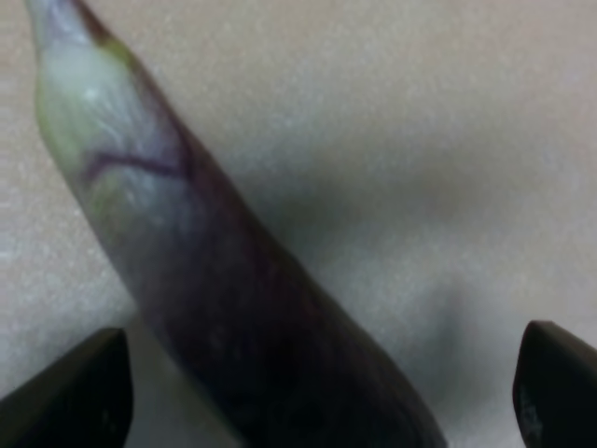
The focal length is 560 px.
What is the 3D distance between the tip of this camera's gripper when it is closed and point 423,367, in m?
0.04

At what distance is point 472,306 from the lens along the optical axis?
15.3 centimetres

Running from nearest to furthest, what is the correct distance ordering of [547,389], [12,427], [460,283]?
[12,427]
[547,389]
[460,283]

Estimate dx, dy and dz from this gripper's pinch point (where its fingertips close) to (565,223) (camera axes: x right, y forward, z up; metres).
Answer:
(0.069, 0.033, 0.031)

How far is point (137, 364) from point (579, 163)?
124 millimetres

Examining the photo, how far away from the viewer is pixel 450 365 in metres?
0.15

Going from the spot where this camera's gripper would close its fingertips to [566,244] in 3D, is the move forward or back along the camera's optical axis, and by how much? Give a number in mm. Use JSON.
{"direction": "forward", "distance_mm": 35}

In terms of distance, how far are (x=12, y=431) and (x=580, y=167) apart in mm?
144

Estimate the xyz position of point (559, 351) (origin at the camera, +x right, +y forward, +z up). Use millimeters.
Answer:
(48, 107, -23)

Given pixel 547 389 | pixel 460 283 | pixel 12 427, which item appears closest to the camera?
pixel 12 427

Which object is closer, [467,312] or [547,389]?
[547,389]

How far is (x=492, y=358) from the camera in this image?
0.523ft

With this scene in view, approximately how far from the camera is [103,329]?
119 millimetres

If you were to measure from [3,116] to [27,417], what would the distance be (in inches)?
2.21

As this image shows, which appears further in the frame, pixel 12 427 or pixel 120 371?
pixel 120 371

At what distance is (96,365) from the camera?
0.349 feet

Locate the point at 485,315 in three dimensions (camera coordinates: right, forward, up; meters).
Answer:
(0.050, 0.155, -0.024)

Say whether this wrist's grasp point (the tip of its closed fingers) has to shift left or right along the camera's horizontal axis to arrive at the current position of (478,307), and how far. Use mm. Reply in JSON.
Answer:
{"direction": "right", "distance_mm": 44}

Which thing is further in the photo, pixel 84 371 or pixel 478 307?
pixel 478 307

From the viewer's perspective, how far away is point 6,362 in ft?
0.39

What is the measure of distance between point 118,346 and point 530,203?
10.9 cm

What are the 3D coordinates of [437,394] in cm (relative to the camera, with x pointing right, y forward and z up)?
(3.7, 15.6, -4.6)

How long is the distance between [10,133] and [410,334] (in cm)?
10.4

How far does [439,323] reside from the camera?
0.497 feet

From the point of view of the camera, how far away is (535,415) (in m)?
0.12

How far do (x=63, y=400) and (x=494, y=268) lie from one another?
4.30 inches

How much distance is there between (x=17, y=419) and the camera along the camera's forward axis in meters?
0.09
